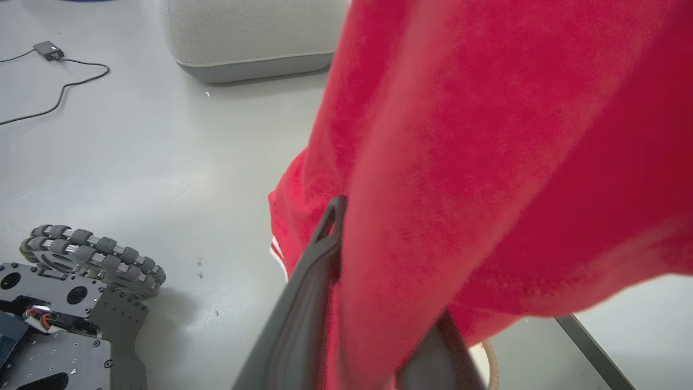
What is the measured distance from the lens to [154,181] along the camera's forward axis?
0.446 metres

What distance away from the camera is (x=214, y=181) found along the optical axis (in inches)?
18.25

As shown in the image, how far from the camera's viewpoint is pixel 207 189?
0.454 m

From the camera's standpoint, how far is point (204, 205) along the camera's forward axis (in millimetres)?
439

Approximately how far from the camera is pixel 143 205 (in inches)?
16.61

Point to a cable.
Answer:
[60,97]

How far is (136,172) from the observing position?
1.482 feet
